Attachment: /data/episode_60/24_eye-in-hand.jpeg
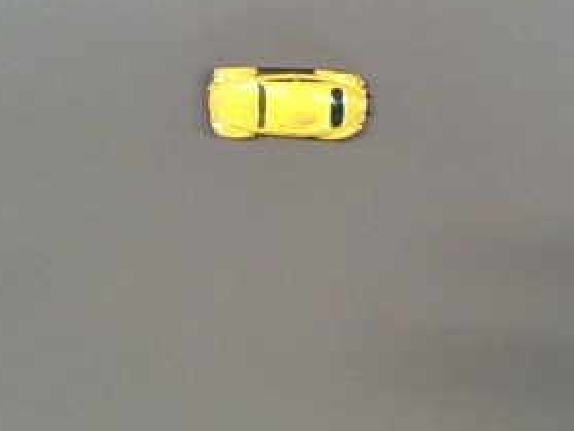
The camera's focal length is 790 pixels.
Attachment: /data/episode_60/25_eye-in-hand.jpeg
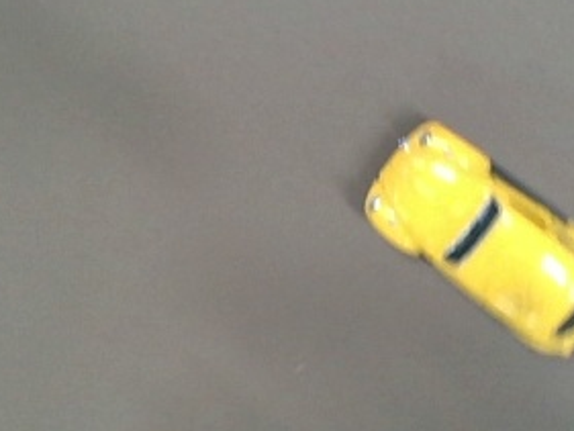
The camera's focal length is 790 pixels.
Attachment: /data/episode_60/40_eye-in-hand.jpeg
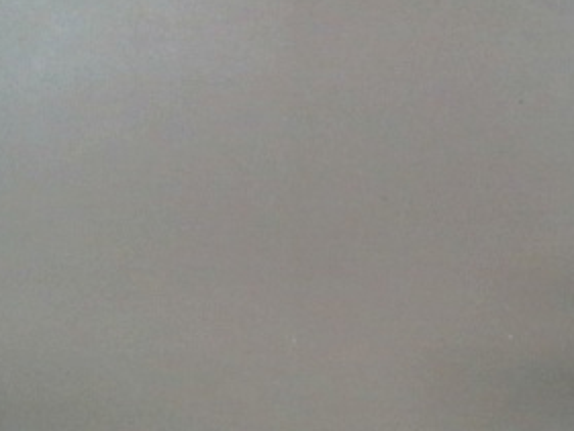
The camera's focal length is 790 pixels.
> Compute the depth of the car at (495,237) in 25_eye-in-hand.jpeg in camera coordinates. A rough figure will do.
Approximately 28 centimeters
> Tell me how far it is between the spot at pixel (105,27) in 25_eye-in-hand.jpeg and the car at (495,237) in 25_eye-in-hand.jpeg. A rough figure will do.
Approximately 17 centimeters
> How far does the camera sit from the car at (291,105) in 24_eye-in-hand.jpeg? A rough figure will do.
Approximately 51 centimeters
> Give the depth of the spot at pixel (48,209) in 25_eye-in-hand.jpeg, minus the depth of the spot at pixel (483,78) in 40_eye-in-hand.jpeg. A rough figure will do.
-22 centimeters
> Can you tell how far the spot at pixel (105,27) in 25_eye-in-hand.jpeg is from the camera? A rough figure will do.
Approximately 31 centimeters
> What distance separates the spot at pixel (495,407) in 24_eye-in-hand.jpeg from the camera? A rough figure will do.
Approximately 59 centimeters
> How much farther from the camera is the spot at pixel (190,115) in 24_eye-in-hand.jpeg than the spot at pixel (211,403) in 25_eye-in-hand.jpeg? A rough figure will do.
21 centimeters
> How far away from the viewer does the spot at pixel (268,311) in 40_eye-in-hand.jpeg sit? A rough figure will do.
Approximately 59 centimeters
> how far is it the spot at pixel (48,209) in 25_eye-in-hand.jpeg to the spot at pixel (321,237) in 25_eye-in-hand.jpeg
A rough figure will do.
Approximately 11 centimeters
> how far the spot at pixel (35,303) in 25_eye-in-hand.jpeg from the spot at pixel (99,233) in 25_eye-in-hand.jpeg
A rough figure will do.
Approximately 4 centimeters
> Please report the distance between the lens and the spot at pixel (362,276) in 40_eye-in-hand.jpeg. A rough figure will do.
Approximately 58 centimeters
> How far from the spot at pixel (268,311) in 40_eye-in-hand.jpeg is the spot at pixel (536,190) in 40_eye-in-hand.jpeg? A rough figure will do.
Approximately 21 centimeters
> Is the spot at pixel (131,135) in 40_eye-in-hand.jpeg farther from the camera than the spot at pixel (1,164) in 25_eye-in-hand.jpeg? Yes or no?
Yes
